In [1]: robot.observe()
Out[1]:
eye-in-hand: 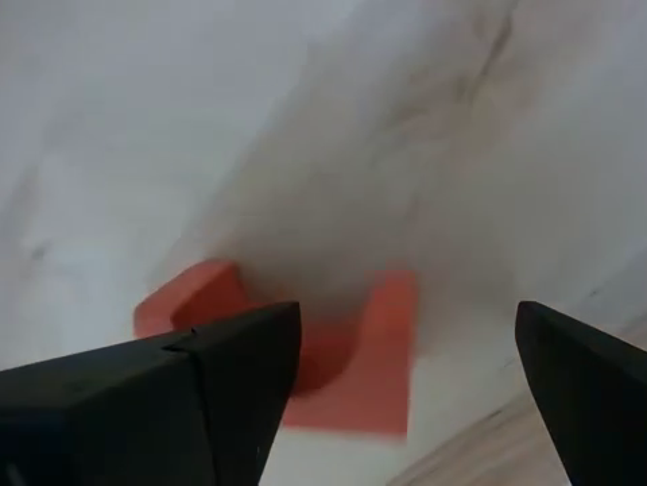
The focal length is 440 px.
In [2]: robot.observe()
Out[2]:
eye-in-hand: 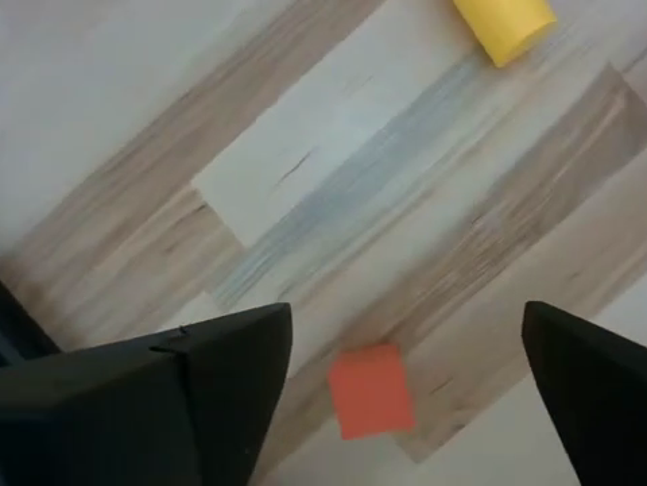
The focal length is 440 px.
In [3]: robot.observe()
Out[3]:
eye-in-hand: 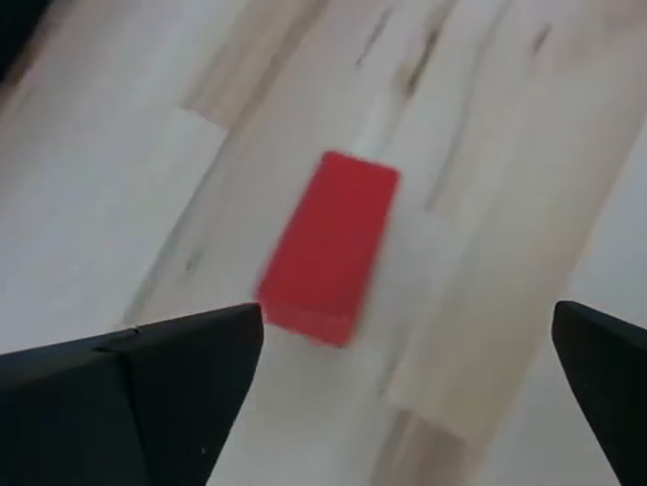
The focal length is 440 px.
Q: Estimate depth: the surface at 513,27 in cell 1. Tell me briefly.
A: Close to 9.0 cm.
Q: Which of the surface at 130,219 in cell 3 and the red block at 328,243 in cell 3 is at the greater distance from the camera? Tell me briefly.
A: My answer is the surface at 130,219 in cell 3.
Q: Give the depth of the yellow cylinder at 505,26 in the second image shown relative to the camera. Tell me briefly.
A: Maybe 17.0 cm.
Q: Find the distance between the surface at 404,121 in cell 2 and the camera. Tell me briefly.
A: About 20.3 cm from the camera.
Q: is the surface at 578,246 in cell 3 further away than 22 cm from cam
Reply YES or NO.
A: NO
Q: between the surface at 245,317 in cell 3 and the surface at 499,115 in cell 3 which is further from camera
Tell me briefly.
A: Looks like the surface at 499,115 in cell 3.
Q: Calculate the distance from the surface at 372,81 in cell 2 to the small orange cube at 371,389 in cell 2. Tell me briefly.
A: 13.9 cm
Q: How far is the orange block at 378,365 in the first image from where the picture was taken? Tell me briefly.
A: The orange block at 378,365 in the first image sits about 10.0 cm away.
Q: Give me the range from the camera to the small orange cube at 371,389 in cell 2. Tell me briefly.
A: About 17.9 cm.
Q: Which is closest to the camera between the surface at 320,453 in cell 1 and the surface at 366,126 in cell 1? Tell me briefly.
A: It's the surface at 366,126 in cell 1.
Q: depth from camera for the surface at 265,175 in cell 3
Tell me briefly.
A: About 16.1 cm.
